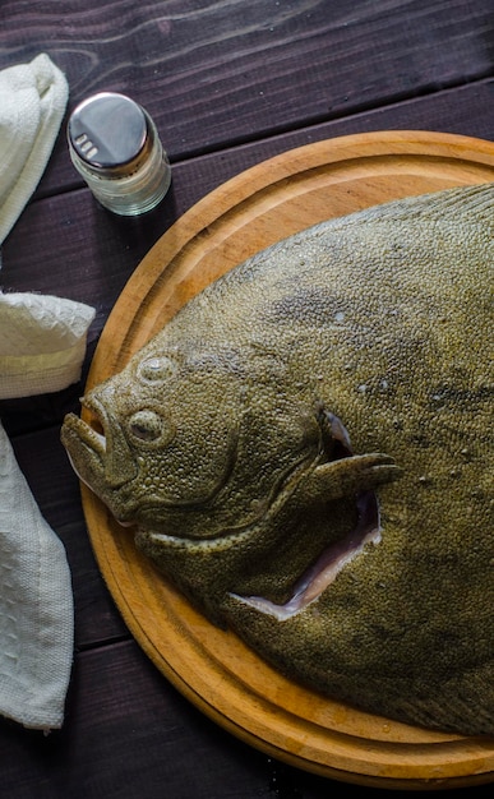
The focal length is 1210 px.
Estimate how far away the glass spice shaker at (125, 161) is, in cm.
68.0
